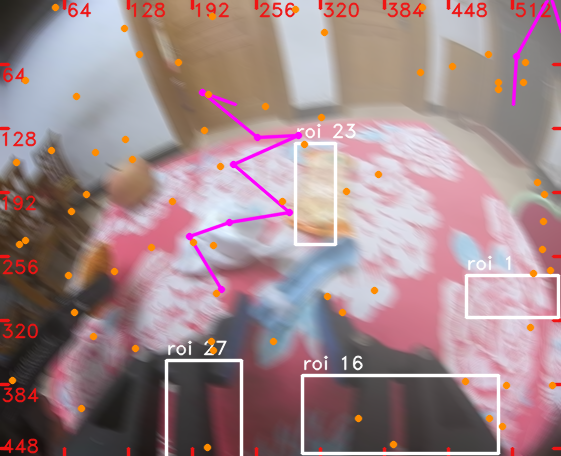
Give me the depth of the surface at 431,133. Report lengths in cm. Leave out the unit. 23.4
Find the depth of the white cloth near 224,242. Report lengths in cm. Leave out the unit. 12.1
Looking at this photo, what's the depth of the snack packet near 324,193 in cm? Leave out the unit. 15.8
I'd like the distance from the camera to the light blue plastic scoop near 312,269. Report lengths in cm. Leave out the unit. 13.7
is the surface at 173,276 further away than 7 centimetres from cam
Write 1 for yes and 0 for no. 1
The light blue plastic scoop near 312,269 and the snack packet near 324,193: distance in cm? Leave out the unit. 6.0
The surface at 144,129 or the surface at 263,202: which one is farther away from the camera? surface at 144,129
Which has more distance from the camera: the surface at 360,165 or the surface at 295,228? surface at 360,165
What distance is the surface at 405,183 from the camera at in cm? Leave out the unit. 17.8
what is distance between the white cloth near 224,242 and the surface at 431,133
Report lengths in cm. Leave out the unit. 32.8
